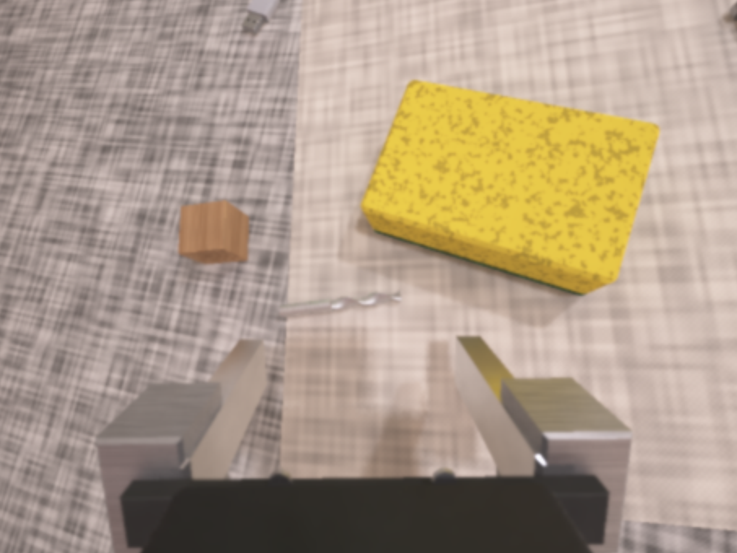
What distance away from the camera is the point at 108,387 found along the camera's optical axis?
0.243 m

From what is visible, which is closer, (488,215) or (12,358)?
(488,215)

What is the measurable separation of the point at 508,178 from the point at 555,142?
2.6 cm

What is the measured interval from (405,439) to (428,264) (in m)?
0.091

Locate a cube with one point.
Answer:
[213, 233]

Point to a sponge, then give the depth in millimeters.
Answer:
(511, 184), 179 millimeters

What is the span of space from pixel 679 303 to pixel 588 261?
0.063m

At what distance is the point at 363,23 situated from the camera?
25.6cm

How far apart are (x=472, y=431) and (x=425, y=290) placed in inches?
2.88

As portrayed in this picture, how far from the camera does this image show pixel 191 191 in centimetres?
25.9

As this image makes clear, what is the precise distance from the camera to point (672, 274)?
19.5 centimetres

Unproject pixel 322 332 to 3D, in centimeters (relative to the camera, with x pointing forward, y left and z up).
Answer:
(22.2, 2.6, -3.1)

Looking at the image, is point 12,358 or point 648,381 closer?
point 648,381

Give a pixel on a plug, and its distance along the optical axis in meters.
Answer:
(261,10), 0.267 meters

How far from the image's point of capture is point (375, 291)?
22.1 centimetres

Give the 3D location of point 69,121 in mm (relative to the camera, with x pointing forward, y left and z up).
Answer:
(293, 232, 120)

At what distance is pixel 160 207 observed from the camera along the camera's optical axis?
0.858ft

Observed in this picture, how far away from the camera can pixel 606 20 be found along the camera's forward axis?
0.740 ft

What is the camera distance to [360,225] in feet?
0.754

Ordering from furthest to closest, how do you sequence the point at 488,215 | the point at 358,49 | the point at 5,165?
the point at 5,165, the point at 358,49, the point at 488,215
